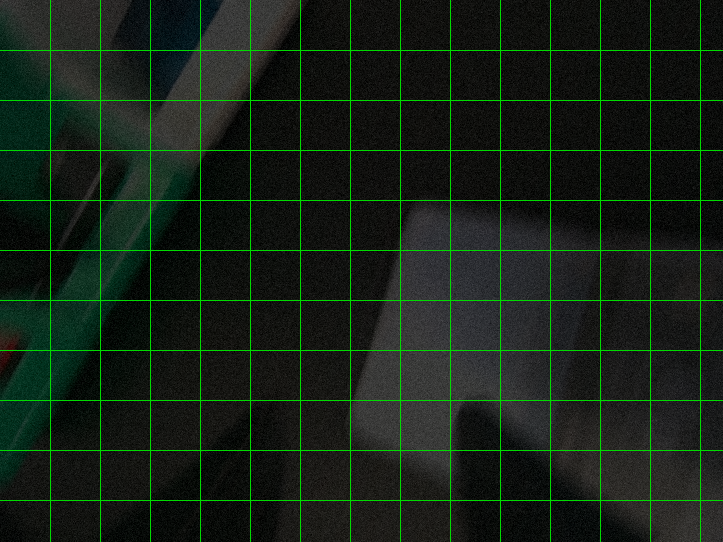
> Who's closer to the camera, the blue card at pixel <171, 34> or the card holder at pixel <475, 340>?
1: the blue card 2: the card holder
2
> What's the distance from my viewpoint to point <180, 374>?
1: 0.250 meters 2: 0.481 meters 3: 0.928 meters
1
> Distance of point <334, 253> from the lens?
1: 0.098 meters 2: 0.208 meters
2
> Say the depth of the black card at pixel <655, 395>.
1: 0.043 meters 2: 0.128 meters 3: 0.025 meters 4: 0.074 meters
2
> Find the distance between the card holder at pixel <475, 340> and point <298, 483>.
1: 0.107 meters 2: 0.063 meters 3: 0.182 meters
1
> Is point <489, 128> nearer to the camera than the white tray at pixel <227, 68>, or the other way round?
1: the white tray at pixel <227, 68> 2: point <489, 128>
2
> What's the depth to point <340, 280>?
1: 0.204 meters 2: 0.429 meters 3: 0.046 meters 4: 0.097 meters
1
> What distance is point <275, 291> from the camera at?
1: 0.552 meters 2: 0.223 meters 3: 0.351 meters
2
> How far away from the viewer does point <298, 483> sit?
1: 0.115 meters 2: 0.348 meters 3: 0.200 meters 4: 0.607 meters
3
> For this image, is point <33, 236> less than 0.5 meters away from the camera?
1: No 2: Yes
2
